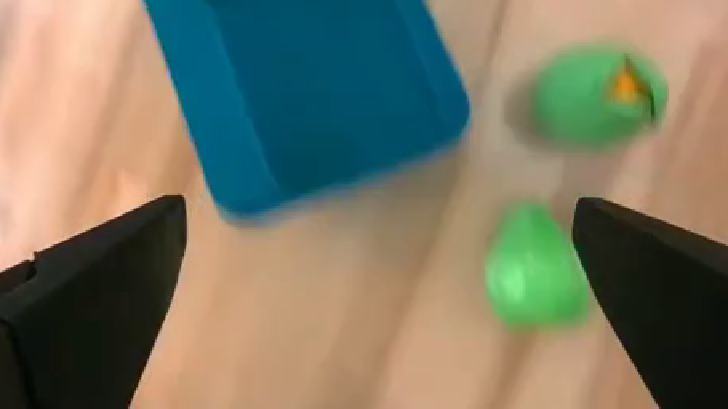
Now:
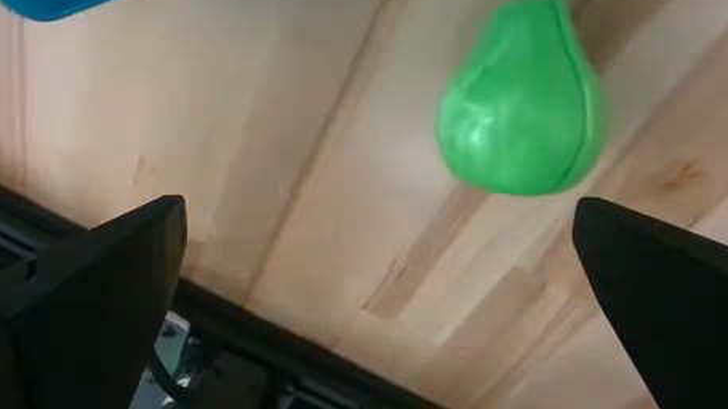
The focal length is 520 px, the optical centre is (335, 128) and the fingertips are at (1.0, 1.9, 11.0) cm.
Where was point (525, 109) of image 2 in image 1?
[539, 263]
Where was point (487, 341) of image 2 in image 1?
out of view
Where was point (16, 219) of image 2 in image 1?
out of view
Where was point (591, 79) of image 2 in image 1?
[572, 243]
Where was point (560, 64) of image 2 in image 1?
[553, 232]
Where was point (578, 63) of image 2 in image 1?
[562, 233]
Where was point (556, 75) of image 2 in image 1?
[551, 240]
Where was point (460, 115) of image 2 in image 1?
[502, 266]
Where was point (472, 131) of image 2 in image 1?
[512, 276]
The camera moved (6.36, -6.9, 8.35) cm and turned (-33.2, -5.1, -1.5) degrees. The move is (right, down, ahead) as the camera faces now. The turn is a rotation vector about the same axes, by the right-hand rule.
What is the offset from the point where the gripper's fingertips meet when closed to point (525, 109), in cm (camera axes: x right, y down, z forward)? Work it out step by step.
In image 1: (539, 263)
Lens distortion: small
Without the rotation = (539, 263) rotated by (33.2, 5.1, 1.5) degrees = (600, -42)
Disparity in y = -42 - 109 = -151 px
Pixels from centre = -42 - 128 = -170 px
Depth = (focal length * move down - pixels from centre * move ahead) / disparity = (520 * (-6.9) - (-170) * 8.35) / (-151) = (-3588 - (-1419.5)) / (-151) = -2168.5 / (-151) = 14.4 cm
Right of the camera = (x - centre x) * depth / focal length = (525 - 335) * 14.4 / 520 = 5.3 cm
Down from the camera = (y - centre y) * depth / focal length = (109 - 128) * 14.4 / 520 = -0.5 cm
Offset = (right, down, depth) - fingertips = (5.3, -0.5, 14.4) - (1.0, 1.9, 11.0) = (4.3, -2.4, 3.4) cm
If I closed now, would that point be between the fingertips? no
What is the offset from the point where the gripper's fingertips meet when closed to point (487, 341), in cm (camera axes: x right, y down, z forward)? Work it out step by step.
In image 1: out of view, so can't triangulate
Depth by eye ~ 24.3 cm
Right of the camera = (x - centre x) * depth / focal length = (487 - 335) * 24.3 / 520 = 7.1 cm
Down from the camera = (y - centre y) * depth / focal length = (341 - 128) * 24.3 / 520 = 10.0 cm
Offset = (right, down, depth) - fingertips = (7.1, 10.0, 24.3) - (1.0, 1.9, 11.0) = (6.1, 8.1, 13.3) cm
If I closed now, would that point be between the fingertips? no
